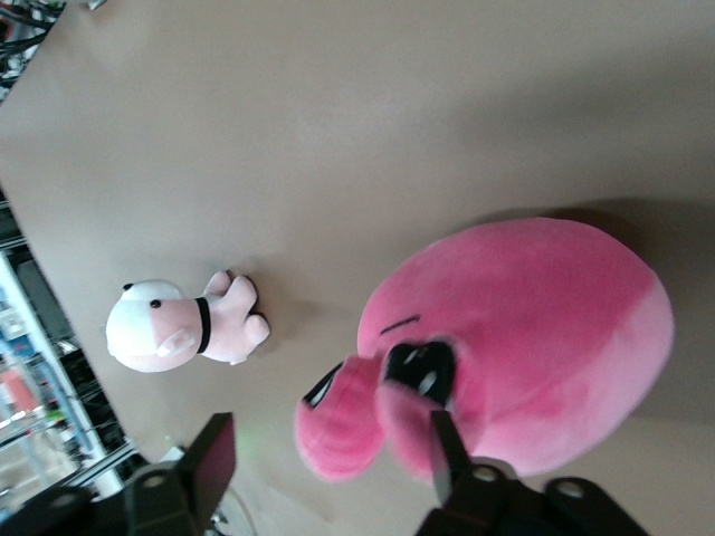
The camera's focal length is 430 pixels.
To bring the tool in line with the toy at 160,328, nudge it left.
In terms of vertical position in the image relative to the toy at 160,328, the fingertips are further down.
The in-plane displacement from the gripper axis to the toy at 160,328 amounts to 21.3 centimeters to the left and 4.5 centimeters down.
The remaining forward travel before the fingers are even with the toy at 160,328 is 32.3 centimeters.
